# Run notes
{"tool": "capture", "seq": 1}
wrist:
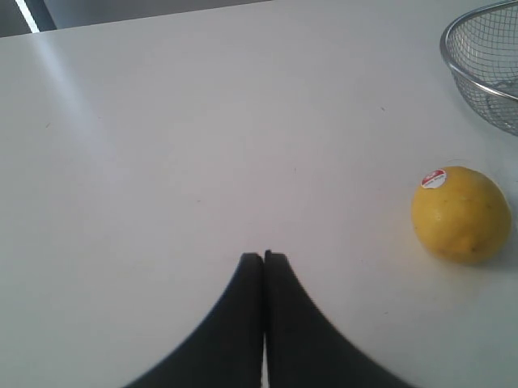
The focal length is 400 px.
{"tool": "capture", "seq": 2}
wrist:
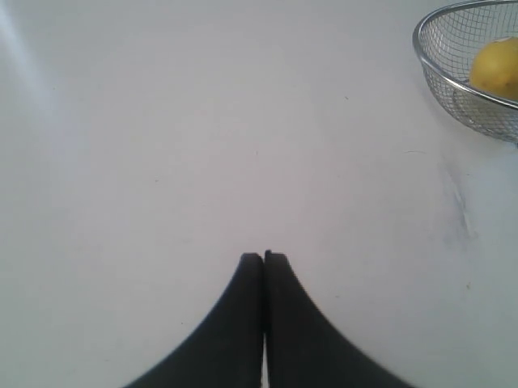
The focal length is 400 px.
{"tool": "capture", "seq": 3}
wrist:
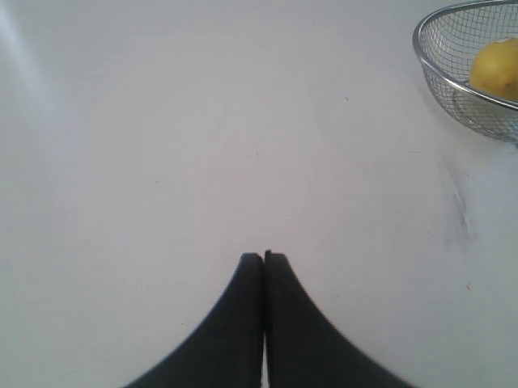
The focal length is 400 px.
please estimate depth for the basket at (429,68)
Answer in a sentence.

The basket at (429,68) is at a depth of 13 inches.

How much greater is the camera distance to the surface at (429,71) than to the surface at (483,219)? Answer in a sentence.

The camera's distance to the surface at (429,71) is greater than its distance to the surface at (483,219) by 2 inches.

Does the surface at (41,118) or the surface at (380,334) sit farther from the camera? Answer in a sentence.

Of the pair the surface at (41,118) and the surface at (380,334), the one farther out is the surface at (41,118).

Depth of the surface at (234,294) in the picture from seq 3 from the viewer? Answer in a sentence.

The camera sees the surface at (234,294) in the picture from seq 3 at a depth of 4 inches.

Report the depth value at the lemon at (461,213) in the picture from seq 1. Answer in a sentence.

Along the camera's viewing axis, the lemon at (461,213) in the picture from seq 1 is 9 inches out.

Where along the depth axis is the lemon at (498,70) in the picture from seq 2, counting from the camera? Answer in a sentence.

The lemon at (498,70) in the picture from seq 2 is at a depth of 14 inches.

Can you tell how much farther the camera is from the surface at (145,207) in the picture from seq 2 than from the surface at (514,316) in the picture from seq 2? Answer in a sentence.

The depth of the surface at (145,207) in the picture from seq 2 exceeds that of the surface at (514,316) in the picture from seq 2 by 3 inches.

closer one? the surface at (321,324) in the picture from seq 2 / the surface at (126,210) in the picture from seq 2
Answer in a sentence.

Depth-wise, of the surface at (321,324) in the picture from seq 2 and the surface at (126,210) in the picture from seq 2, the nearer is the surface at (321,324) in the picture from seq 2.

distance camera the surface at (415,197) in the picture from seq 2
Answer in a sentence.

In camera coordinates, the surface at (415,197) in the picture from seq 2 has a depth of 12 inches.

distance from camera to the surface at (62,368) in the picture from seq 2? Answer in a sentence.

The surface at (62,368) in the picture from seq 2 lies at roughly 9 inches from the camera.

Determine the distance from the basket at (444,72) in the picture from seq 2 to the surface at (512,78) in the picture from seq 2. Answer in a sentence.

The distance of the basket at (444,72) in the picture from seq 2 from the surface at (512,78) in the picture from seq 2 is about 3 inches.

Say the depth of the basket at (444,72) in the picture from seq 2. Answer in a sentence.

Along the camera's viewing axis, the basket at (444,72) in the picture from seq 2 is 13 inches out.

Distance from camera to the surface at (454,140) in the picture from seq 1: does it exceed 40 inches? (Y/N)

N

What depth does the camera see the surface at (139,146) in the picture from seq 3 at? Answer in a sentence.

Along the camera's viewing axis, the surface at (139,146) in the picture from seq 3 is 14 inches out.

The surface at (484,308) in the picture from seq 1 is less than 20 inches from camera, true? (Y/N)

Y

